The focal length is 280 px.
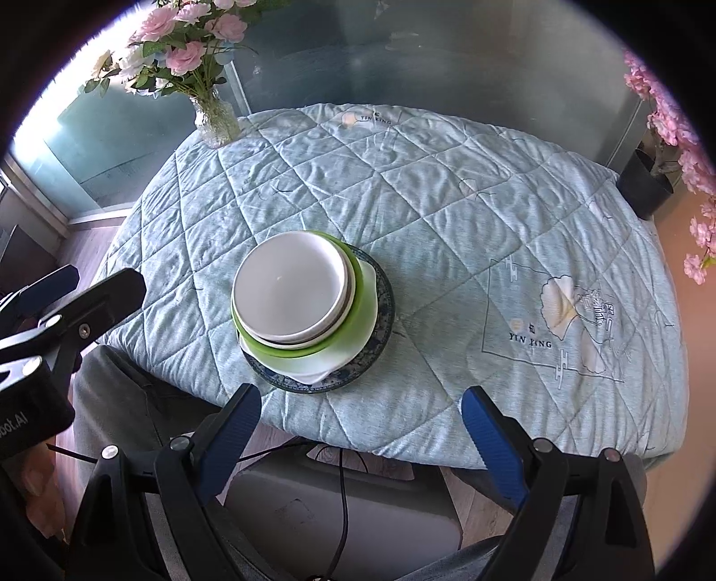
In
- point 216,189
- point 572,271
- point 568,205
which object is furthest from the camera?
point 216,189

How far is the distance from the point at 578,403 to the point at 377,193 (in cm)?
38.3

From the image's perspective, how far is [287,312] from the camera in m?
0.228

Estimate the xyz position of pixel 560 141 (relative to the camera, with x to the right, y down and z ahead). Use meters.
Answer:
(0.497, -0.416, 0.449)

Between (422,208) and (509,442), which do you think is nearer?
(509,442)

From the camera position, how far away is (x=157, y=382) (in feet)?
1.003

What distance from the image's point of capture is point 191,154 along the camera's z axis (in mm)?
476

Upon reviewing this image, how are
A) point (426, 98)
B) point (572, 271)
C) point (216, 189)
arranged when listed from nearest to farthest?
point (572, 271) < point (216, 189) < point (426, 98)

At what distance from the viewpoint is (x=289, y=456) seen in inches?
13.52

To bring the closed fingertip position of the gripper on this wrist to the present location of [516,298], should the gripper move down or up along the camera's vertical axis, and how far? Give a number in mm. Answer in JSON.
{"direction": "up", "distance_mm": 48}

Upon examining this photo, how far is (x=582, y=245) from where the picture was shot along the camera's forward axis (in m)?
0.308

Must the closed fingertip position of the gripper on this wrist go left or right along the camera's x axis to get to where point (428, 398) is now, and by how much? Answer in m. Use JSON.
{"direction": "right", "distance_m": 0.067}

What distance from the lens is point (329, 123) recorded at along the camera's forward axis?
0.456 meters

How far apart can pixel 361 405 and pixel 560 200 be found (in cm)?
44.1

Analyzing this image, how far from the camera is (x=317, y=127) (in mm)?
455

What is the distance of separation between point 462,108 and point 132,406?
82.0 centimetres

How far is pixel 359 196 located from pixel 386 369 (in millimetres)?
240

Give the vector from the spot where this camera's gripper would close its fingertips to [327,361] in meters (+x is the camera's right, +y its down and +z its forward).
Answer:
(-0.031, 0.012, 0.119)

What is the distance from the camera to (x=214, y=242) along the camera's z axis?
1.186ft

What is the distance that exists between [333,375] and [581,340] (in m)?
0.302

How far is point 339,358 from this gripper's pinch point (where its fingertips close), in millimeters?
124

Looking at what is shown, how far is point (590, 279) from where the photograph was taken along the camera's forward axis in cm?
28.7

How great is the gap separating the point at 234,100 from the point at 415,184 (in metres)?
0.572

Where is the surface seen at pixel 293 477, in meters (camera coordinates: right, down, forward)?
(-0.076, 0.195, 0.267)

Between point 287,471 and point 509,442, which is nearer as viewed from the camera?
point 509,442

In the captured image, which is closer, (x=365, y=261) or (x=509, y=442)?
(x=509, y=442)

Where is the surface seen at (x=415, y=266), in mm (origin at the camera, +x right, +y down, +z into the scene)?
(64, -50, 316)
